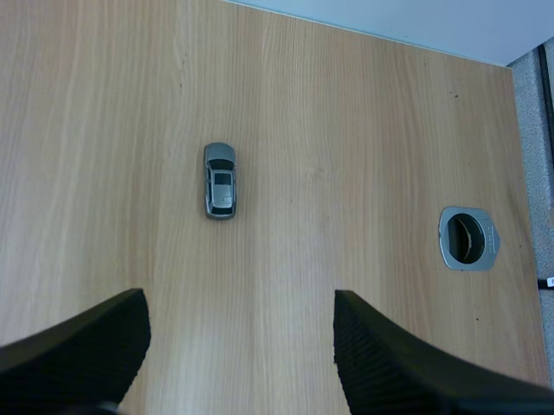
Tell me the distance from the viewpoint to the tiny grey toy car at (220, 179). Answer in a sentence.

Relative to the camera, the tiny grey toy car at (220, 179) sits at a depth of 27.7 centimeters.

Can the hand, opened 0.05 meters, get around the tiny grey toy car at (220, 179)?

yes

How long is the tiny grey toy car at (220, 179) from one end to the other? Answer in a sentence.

A ruler laid along the tiny grey toy car at (220, 179) would read about 6.7 centimeters.

